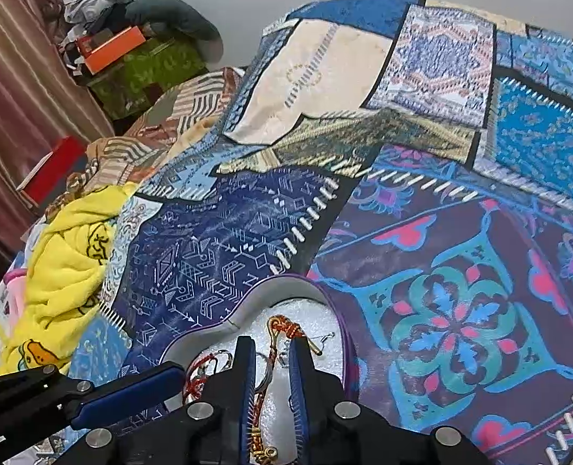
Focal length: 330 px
**please estimate depth for point (x=12, y=125)
Give it in centimeters. Round it. Tell me briefly.**
That's 116 cm.

**How distant is point (x=62, y=29) from point (x=12, y=125), in centimeters? Round it. Tell me briefly.**
Roughly 68 cm in a straight line.

**camera to point (x=285, y=75) distance pls
Give it in centimeters. Round it. Tell me briefly.**
Its depth is about 46 cm.

**How far is point (x=104, y=49) from me, looking through this camera, in centimeters? Round it. Tell me briefly.**
About 108 cm.

**Is point (x=62, y=29) more in the foreground than point (x=407, y=370)?**
no

**Need depth of point (x=386, y=230) from the camera. Give it in centimeters. Round it. Tell me briefly.**
The camera is 19 cm from point (x=386, y=230).

